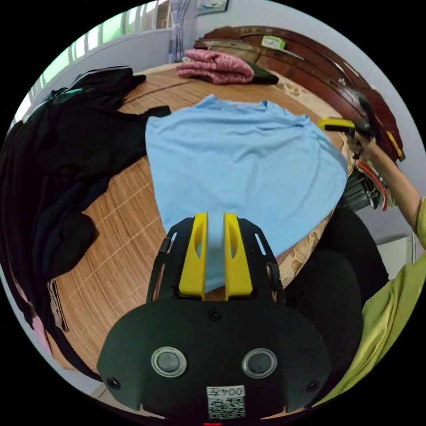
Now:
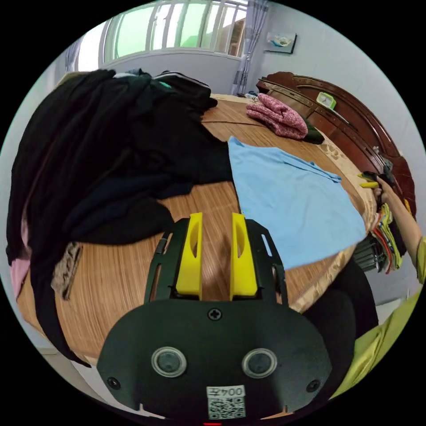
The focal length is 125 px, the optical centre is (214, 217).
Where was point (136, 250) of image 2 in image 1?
[80, 270]
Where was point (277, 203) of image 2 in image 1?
[212, 159]
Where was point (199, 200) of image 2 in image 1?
[116, 193]
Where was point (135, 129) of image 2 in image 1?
[42, 158]
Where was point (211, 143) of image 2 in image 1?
[126, 123]
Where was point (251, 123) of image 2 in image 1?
[183, 82]
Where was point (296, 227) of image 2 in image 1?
[245, 182]
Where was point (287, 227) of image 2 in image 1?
[230, 186]
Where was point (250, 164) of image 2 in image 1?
[171, 125]
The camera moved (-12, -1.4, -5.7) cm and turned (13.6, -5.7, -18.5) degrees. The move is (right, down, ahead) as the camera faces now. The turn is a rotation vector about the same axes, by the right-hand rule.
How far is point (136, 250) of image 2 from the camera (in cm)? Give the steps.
In image 1: (80, 270)
Lens distortion: too large to triangulate
Estimated depth ≈ 20.4 cm
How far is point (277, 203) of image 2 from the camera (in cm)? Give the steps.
In image 1: (212, 159)
Lens distortion: too large to triangulate
Estimated depth ≈ 30.6 cm
